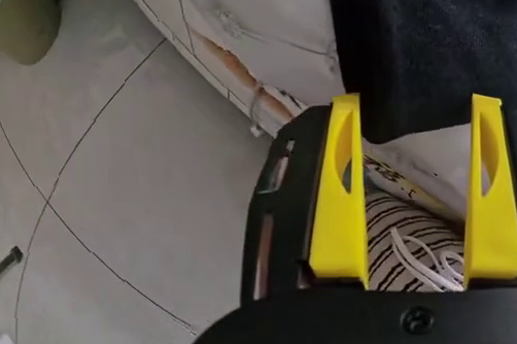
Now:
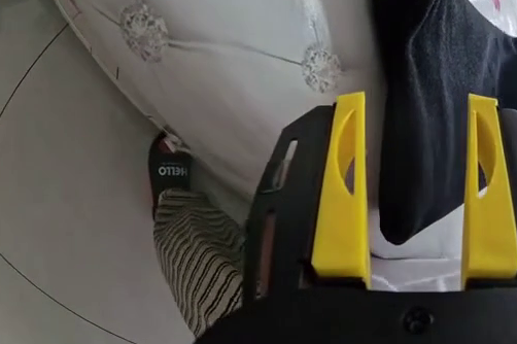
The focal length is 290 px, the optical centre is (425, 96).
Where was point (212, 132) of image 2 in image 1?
out of view
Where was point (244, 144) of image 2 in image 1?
out of view
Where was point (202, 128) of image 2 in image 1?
out of view
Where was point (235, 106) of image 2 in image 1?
out of view
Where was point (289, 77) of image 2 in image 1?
out of view
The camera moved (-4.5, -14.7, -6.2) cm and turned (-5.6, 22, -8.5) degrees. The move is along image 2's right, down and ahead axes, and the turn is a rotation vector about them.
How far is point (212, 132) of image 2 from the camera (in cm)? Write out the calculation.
Same point in image 1: out of view, so can't triangulate
Estimated depth: about 14.6 cm
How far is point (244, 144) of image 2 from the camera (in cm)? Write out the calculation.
Same point in image 1: out of view, so can't triangulate
Estimated depth: about 15.4 cm
